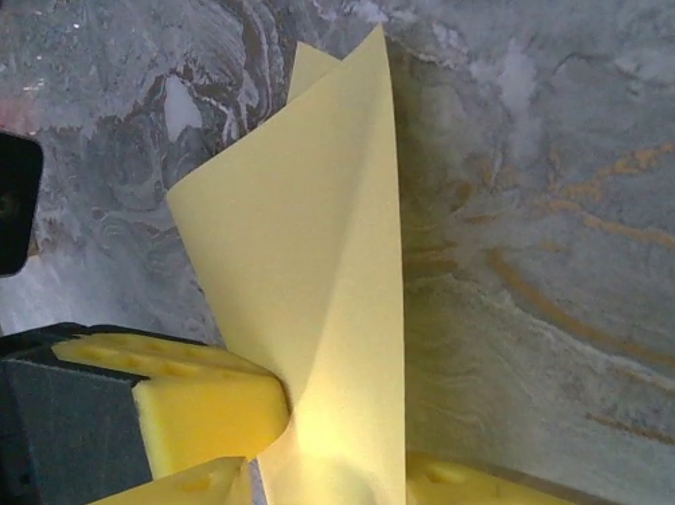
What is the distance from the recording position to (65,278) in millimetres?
287

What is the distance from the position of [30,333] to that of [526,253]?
0.139 metres

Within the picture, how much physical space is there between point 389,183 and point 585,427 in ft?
0.169

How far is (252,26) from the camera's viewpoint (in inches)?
4.77

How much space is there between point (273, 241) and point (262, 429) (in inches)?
1.94

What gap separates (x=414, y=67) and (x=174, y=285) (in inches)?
4.81

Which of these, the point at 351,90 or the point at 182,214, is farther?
the point at 182,214

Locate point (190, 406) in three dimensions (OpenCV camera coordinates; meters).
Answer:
(-0.035, 0.036, 0.121)

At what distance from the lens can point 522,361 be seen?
8.8cm

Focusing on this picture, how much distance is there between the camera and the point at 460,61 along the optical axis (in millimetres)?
86

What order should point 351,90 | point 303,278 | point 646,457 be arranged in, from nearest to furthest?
1. point 646,457
2. point 351,90
3. point 303,278

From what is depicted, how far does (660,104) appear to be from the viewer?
2.64 inches

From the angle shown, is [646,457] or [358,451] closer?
[646,457]

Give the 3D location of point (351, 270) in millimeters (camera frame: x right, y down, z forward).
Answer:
(3, 4, 108)

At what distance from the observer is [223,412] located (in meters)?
0.127

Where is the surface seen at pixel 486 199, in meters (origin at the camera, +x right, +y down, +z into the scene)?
(0.024, -0.009, 0.087)

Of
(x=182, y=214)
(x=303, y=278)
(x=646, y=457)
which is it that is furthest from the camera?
(x=182, y=214)

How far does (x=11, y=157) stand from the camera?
14.9 cm

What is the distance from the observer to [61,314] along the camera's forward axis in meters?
0.311

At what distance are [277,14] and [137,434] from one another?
98 mm

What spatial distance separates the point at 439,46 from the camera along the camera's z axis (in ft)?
0.288

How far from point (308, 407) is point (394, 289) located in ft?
0.156
